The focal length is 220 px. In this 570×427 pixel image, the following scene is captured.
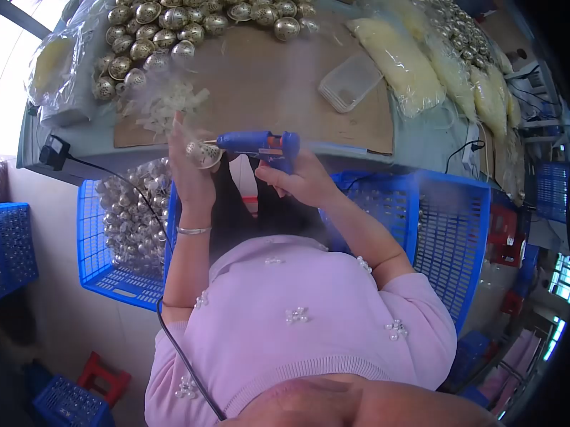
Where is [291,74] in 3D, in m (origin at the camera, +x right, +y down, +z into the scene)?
(0.025, -0.292, 0.396)

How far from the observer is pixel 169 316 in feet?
0.962

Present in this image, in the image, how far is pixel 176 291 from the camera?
0.314 meters

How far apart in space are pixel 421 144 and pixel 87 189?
1179 mm

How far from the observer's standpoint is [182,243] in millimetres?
314

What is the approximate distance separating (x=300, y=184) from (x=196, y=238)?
18.0 cm

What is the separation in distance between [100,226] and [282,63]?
102.8 cm

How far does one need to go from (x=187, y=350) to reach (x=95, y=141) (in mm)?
433

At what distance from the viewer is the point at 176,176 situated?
27.8 centimetres

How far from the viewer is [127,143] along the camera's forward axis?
333mm

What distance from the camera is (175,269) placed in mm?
316

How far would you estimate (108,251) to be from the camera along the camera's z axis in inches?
33.74

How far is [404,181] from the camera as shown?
47.8 centimetres

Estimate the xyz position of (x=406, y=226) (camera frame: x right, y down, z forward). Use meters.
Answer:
(0.291, 0.031, 0.464)

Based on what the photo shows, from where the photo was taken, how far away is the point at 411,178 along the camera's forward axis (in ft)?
1.468

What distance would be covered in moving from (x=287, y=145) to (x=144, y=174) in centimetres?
72.4

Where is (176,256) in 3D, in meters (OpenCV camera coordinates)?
(-0.172, 0.070, 0.316)

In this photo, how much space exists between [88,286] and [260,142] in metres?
1.015
